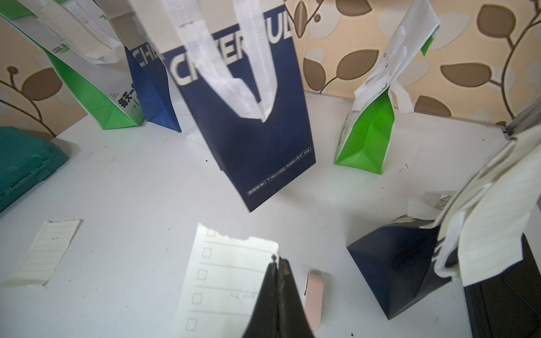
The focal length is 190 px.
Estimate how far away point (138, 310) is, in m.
0.286
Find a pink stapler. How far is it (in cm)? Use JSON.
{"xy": [314, 295], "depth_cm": 28.9}
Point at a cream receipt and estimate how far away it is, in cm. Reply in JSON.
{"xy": [223, 280], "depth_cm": 11.9}
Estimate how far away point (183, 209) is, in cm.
38.3
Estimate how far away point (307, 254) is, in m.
0.323
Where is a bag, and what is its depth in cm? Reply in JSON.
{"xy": [251, 128], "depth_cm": 23.0}
